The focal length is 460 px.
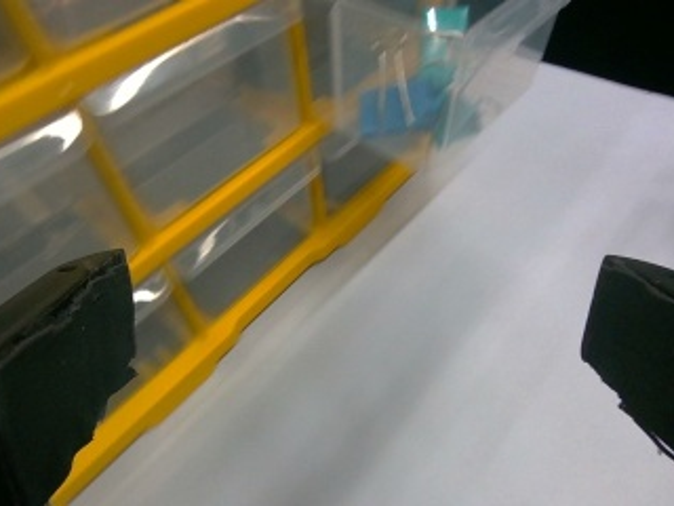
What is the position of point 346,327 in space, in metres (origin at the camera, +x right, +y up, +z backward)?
(0.006, -0.054, -0.329)

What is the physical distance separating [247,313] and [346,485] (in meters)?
0.127

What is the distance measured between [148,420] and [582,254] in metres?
0.333

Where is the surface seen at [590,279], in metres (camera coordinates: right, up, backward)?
(0.187, -0.020, -0.345)

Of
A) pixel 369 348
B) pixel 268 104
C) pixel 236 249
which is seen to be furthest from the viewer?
pixel 369 348

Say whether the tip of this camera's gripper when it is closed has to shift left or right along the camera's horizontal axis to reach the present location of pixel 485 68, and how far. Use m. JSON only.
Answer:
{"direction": "right", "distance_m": 0.065}

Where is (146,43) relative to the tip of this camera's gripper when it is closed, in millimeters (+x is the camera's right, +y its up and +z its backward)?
(-79, 90, -62)

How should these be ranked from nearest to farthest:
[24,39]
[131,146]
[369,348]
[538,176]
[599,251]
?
[24,39], [131,146], [369,348], [599,251], [538,176]

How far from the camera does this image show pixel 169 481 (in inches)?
10.58

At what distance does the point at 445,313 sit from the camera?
333 mm

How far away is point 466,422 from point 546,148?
27.6 centimetres

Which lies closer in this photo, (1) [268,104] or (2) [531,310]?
(1) [268,104]

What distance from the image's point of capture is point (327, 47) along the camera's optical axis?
9.27 inches

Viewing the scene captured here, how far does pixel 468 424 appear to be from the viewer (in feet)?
0.933

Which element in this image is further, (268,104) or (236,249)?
(236,249)

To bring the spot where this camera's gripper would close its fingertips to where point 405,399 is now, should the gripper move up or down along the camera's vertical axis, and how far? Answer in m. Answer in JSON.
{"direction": "down", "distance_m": 0.086}

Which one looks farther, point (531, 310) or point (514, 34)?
point (531, 310)

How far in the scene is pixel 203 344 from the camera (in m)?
0.299

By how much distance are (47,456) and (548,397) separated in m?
0.296

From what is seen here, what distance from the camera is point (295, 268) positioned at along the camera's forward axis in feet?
1.118

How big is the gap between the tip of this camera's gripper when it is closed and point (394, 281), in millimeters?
241

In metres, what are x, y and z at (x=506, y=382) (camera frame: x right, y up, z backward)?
(0.109, -0.084, -0.300)

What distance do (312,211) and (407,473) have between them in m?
0.185

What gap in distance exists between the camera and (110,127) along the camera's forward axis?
0.179 metres

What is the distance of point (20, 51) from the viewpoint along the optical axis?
0.497 ft

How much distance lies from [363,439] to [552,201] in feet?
0.839

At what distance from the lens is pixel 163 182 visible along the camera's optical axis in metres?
0.221
